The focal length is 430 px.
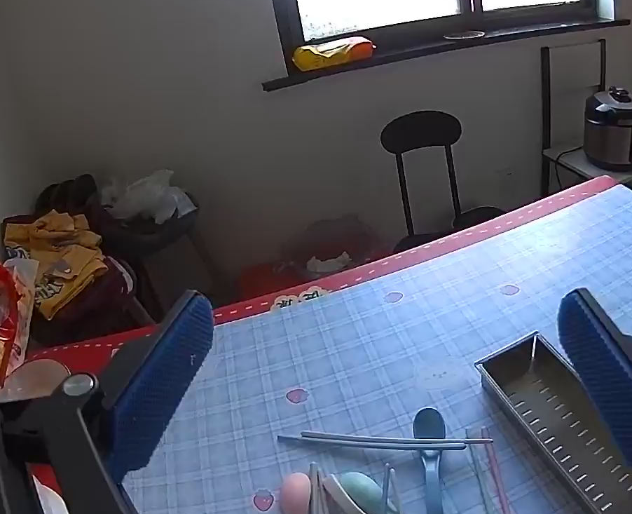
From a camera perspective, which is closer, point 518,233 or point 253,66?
point 518,233

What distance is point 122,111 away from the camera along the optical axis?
1185 mm

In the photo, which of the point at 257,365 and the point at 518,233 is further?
the point at 518,233

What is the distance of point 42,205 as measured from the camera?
3.482ft

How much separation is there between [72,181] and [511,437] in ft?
4.08

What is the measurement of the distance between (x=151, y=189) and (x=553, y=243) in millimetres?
988

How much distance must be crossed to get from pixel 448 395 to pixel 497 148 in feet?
4.25

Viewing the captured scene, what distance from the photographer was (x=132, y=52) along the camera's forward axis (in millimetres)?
1105

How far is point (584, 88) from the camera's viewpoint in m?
1.46

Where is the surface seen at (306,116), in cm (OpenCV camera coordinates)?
(-3.6, -43.9, 131.4)

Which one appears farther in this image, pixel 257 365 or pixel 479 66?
pixel 479 66

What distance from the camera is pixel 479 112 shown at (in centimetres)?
142.8

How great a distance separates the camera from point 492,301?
61.7cm

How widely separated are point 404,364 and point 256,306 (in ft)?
0.93

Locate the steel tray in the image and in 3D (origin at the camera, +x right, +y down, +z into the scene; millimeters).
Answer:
(562, 435), at (269, 221, 411)

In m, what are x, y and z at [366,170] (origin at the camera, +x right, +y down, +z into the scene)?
(0.170, -0.294, 1.448)

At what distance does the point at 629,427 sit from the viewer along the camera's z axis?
0.07 meters

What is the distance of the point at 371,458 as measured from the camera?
46.8 centimetres
